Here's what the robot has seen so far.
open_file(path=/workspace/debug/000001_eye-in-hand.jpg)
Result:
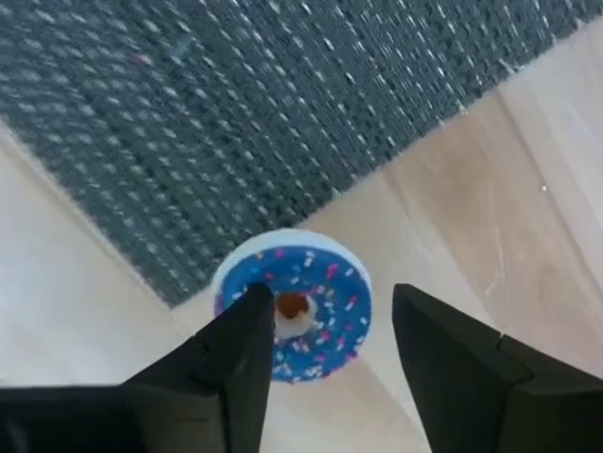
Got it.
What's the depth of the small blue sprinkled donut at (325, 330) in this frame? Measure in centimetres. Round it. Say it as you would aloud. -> Eleven centimetres
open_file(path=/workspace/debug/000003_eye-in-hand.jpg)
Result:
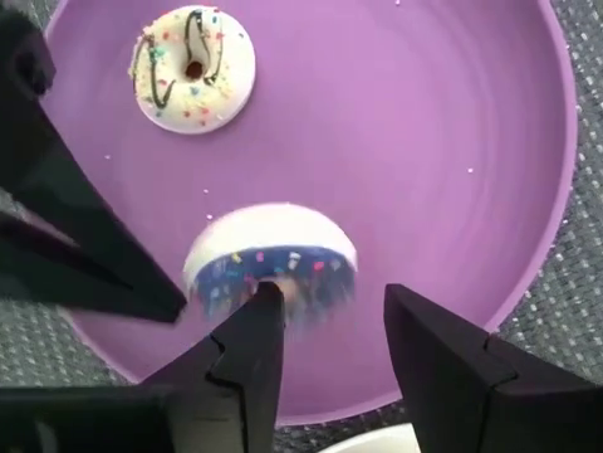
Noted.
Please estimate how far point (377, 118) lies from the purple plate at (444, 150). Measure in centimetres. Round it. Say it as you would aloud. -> Three centimetres
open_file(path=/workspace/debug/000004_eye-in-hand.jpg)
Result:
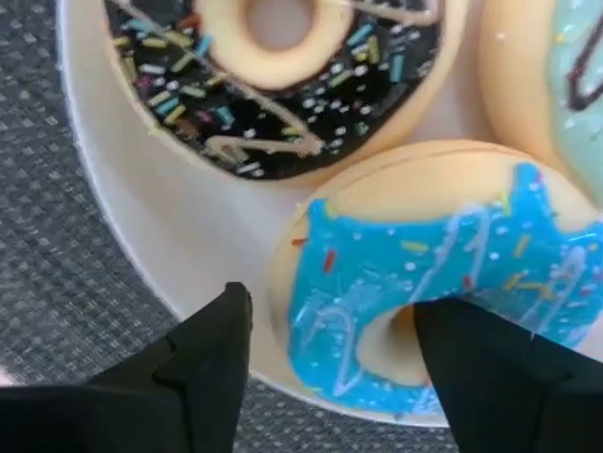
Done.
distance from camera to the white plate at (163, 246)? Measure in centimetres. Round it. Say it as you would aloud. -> Twelve centimetres
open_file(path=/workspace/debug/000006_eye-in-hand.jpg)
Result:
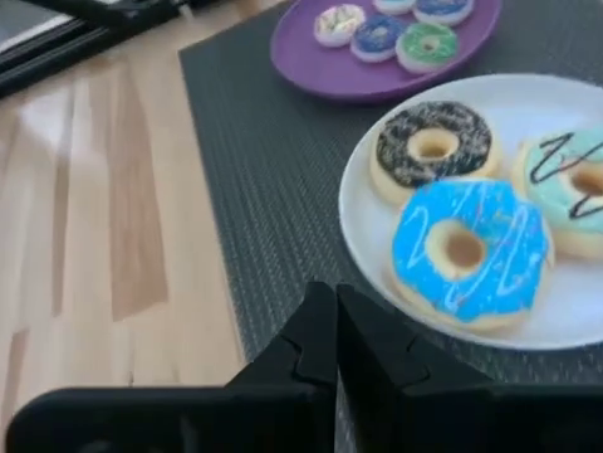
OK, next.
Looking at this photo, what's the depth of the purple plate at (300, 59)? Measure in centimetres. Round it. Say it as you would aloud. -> Thirty-nine centimetres
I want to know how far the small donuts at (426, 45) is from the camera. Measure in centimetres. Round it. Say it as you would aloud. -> Thirty-three centimetres
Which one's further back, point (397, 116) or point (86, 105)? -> Point (86, 105)
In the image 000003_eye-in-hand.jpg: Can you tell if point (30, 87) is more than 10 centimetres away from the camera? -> Nope
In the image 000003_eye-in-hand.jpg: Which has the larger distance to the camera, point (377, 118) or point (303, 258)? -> Point (377, 118)
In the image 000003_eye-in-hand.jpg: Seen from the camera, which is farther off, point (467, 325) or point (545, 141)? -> Point (545, 141)
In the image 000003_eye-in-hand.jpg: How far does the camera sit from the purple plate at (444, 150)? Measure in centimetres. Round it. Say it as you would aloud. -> Fourteen centimetres
